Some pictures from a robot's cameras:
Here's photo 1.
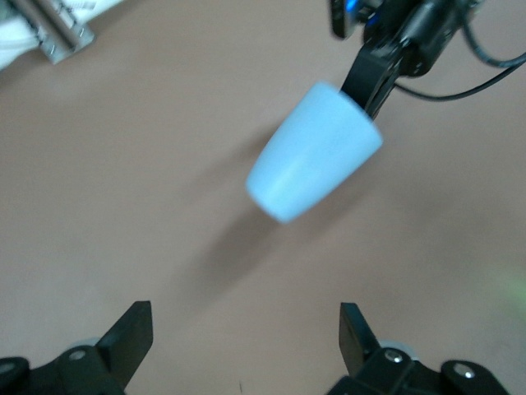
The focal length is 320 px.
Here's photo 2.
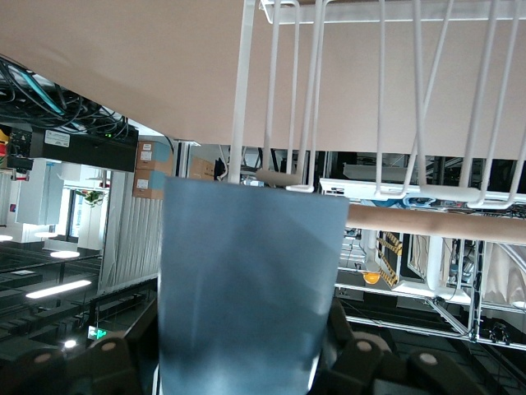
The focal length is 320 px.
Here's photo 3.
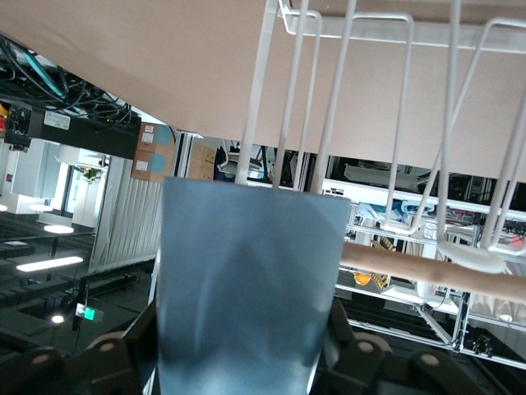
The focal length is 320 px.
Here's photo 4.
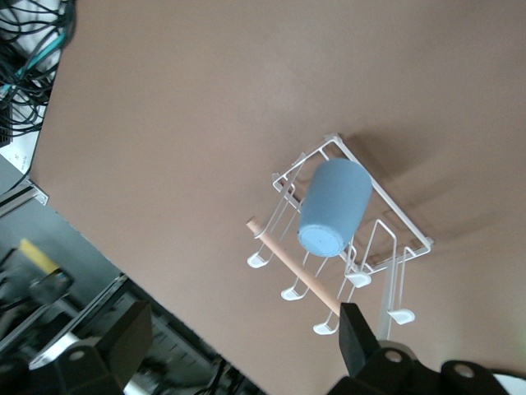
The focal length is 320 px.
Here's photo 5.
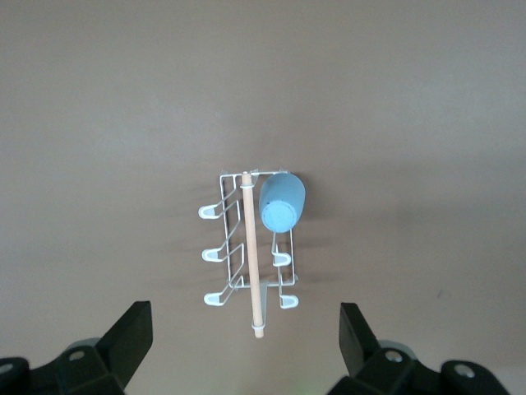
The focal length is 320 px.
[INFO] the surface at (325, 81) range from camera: 0.585 metres
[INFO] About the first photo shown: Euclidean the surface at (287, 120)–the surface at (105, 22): 0.479 metres
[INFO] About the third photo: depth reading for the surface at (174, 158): 0.935 metres
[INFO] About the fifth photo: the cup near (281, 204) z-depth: 0.462 metres
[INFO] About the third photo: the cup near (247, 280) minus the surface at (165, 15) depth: -0.177 metres
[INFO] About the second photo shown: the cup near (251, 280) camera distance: 0.112 metres
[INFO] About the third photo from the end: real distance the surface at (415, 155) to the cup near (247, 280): 0.658 metres
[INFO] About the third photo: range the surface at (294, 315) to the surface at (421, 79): 0.303 metres
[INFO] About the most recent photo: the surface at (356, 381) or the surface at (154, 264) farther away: the surface at (154, 264)
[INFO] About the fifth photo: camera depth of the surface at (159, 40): 0.583 metres
